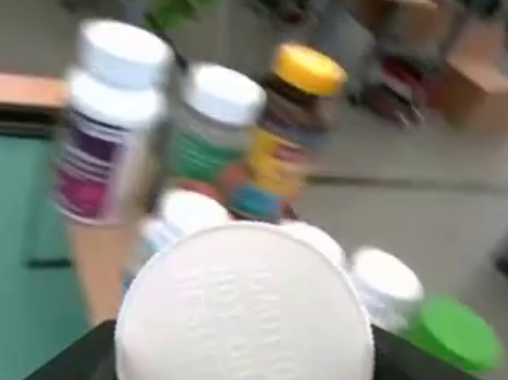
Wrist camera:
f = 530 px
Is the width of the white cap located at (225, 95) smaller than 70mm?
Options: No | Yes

Yes

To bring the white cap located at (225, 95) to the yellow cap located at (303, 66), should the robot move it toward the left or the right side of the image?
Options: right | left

right

